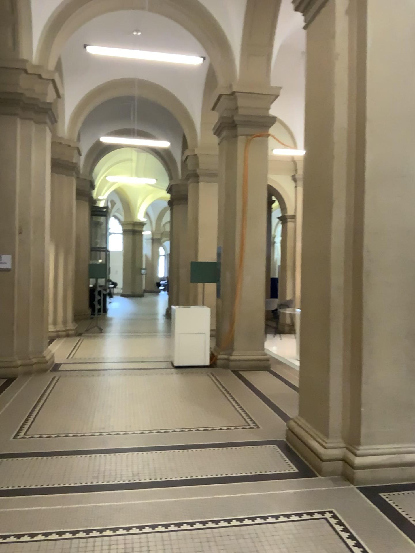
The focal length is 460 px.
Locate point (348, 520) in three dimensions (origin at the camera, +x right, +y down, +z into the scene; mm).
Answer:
(899, 1583, 2982)

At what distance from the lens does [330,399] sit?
3.86m

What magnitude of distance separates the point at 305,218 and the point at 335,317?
952 mm

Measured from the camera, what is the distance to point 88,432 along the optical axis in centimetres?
445

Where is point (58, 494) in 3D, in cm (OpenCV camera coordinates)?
(-106, 155, 327)

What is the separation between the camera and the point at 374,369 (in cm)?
371

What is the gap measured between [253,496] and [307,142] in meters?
2.93

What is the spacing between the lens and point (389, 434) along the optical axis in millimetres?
3682

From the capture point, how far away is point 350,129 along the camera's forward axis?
377 cm

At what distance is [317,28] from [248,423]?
378cm

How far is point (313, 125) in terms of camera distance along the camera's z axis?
13.3 ft

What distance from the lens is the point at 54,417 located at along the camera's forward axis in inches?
188

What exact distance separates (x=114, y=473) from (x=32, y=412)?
5.48 feet

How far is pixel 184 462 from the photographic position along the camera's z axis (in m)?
3.86

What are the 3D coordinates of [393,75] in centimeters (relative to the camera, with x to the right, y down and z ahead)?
(146, -158, 366)

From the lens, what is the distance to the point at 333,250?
12.9 ft

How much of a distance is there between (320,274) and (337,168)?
911 millimetres

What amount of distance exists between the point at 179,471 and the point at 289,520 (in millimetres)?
1036

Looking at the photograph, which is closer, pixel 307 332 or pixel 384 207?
pixel 384 207
